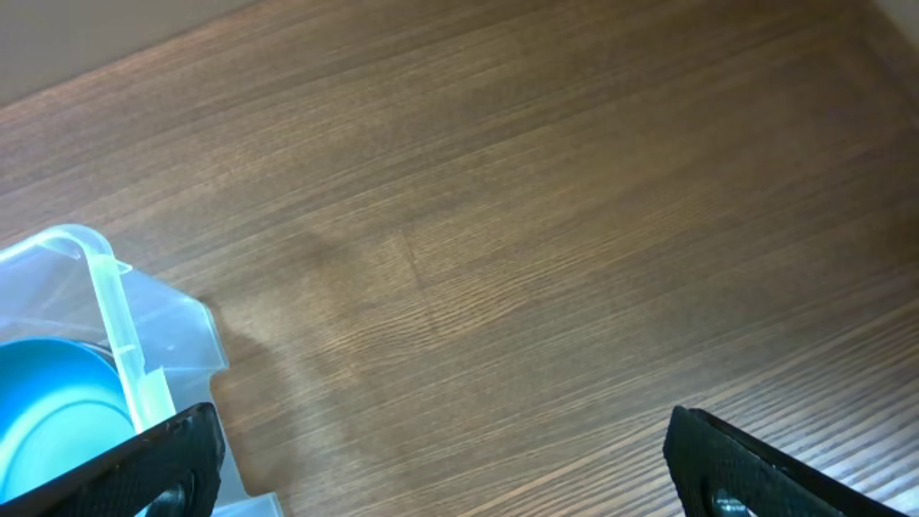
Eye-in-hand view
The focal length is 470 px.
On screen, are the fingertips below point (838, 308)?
Yes.
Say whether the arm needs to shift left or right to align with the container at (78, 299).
Left.
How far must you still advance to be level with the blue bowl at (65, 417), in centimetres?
Around 18.5 centimetres.
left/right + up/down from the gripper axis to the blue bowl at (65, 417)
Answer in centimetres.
Left by 28.7 centimetres; down by 17.6 centimetres.
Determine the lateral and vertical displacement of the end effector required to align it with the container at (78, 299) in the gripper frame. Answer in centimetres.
Left by 25.7 centimetres; down by 8.5 centimetres.
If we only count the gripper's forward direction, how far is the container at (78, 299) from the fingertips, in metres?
Around 0.199 metres.
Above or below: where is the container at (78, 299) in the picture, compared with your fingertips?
Above.
